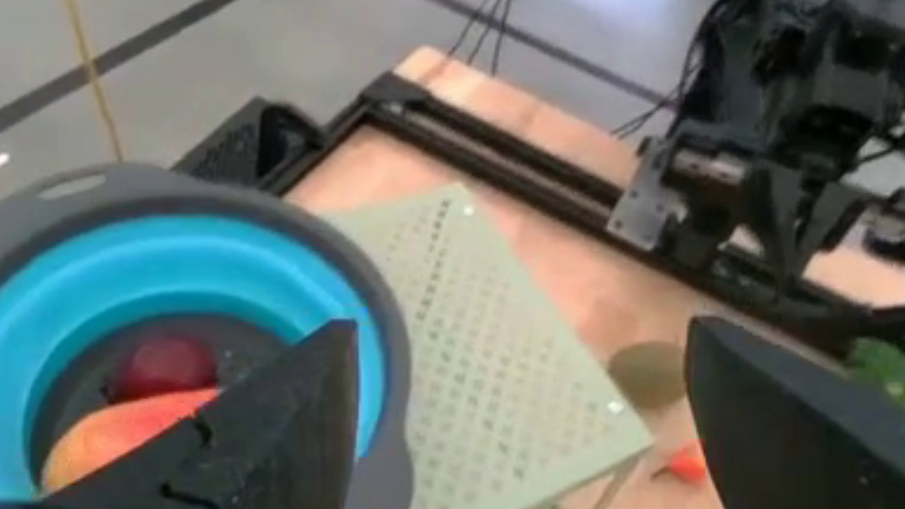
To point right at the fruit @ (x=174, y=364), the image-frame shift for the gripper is down.
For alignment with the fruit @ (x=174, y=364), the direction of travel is left.
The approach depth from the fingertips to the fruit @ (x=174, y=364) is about 21.2 centimetres.
